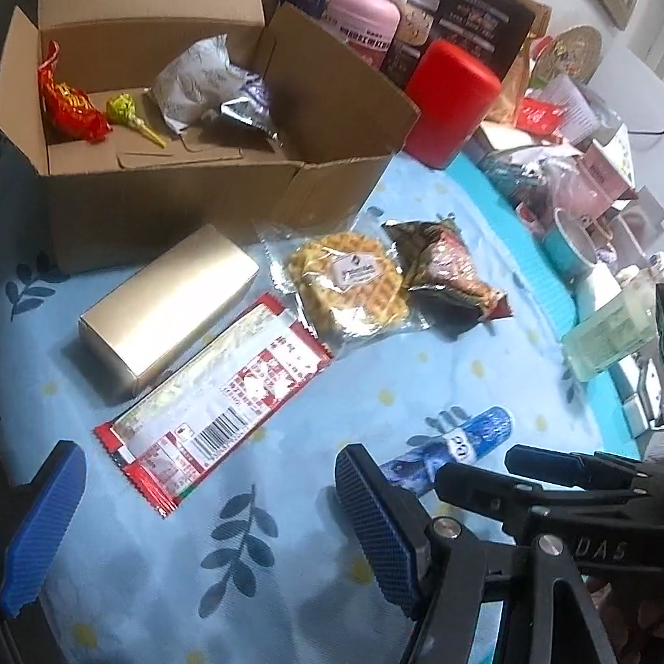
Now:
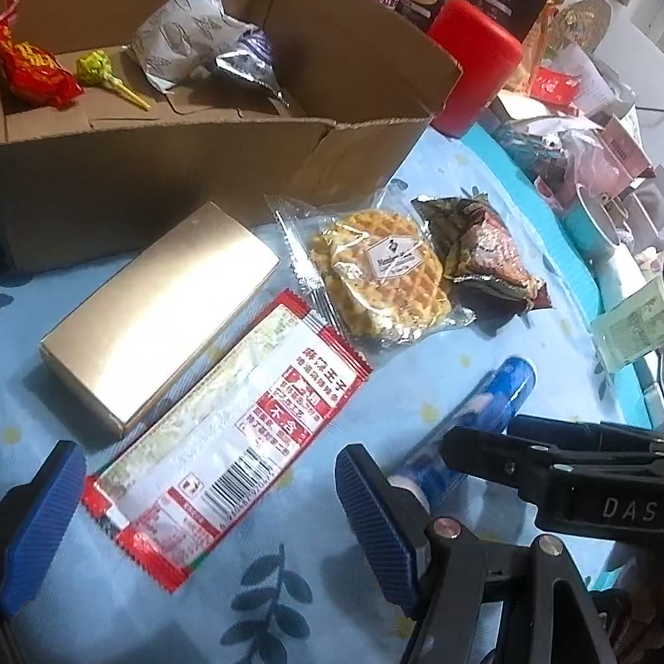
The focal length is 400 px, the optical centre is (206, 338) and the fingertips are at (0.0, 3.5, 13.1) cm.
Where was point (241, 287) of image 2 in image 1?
[230, 289]
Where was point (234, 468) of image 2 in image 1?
[218, 421]
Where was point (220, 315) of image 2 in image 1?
[213, 308]
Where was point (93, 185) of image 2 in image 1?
[121, 209]
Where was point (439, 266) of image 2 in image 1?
[399, 278]
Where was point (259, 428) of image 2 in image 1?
[238, 392]
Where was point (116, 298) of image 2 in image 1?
[135, 291]
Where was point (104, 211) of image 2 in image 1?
[128, 228]
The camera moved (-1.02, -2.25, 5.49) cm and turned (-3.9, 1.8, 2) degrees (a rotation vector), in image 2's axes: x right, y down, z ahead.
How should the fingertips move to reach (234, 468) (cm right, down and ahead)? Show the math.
Same point in image 1: (218, 421)
Lens distortion: small
With the camera's turn undone = (218, 421) rotated by (3.9, -1.8, -2) degrees = (208, 393)
Parallax in y = 393 - 468 = -75 px
Pixels from centre = 393 - 338 = 55 px
Depth = (focal length * move down - pixels from centre * move ahead) / parallax = (400 * (-2.25) - 55 * 5.49) / (-75) = (-900 - 301.95) / (-75) = -1201.95 / (-75) = 16.0 cm
Right of the camera ≈ 1.1 cm
Down from the camera ≈ 5.4 cm
Offset = (right, down, depth) - fingertips = (1.1, 5.4, 16.0) - (0.0, 3.5, 13.1) = (1.1, 1.9, 2.9) cm
Between the fingers? no
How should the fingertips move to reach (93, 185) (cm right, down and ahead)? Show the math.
Same point in image 1: (121, 209)
Lens distortion: too large to triangulate
Depth ≈ 14.4 cm
Right of the camera ≈ -4.4 cm
Down from the camera ≈ -6.0 cm
Offset = (right, down, depth) - fingertips = (-4.4, -6.0, 14.4) - (0.0, 3.5, 13.1) = (-4.4, -9.5, 1.3) cm
Between the fingers? no
